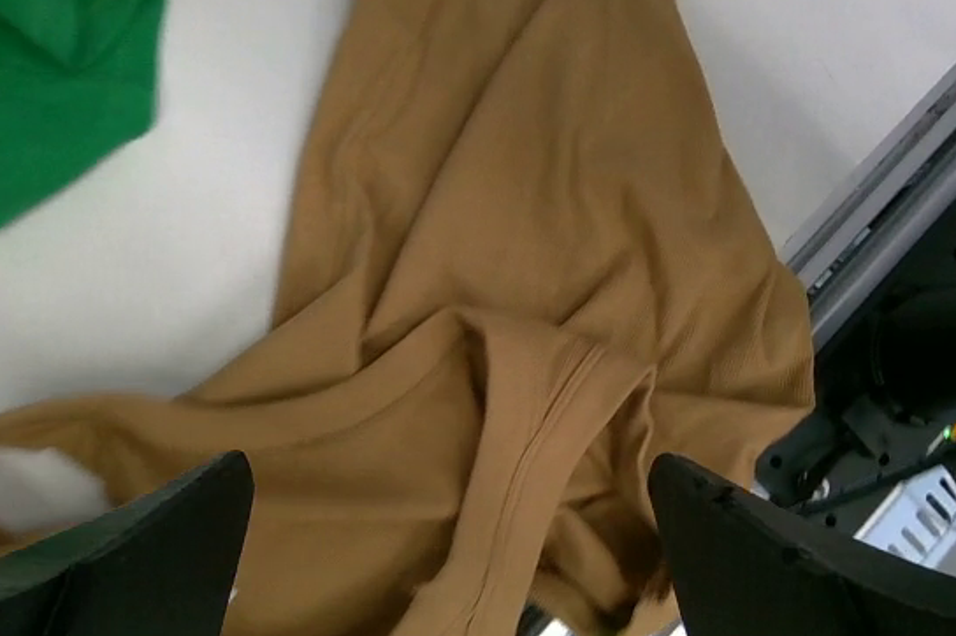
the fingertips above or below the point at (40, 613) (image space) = above
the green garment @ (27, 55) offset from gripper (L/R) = 17.0 centimetres left
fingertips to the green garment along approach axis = 18.6 centimetres
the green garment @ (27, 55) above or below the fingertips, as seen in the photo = above
